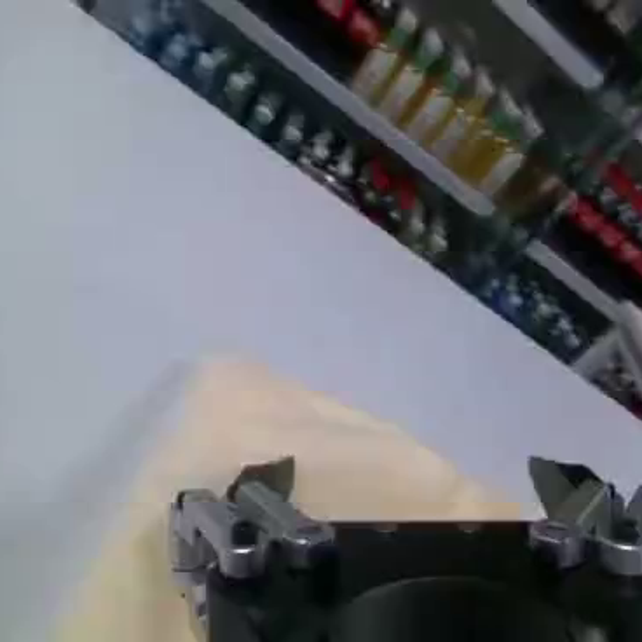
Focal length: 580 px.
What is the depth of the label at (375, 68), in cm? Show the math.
Real size ≈ 10.9 cm
Endpoints: (359, 95), (388, 49)
Size in the image = √((388 − 359)² + (95 − 49)²) = 54 px
Depth = focal length × real size ÷ size in the image = 580 × 10.9 ÷ 54 = 117.1 cm
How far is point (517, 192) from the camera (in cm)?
132.6
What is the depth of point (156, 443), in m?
0.252
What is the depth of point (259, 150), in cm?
53.7
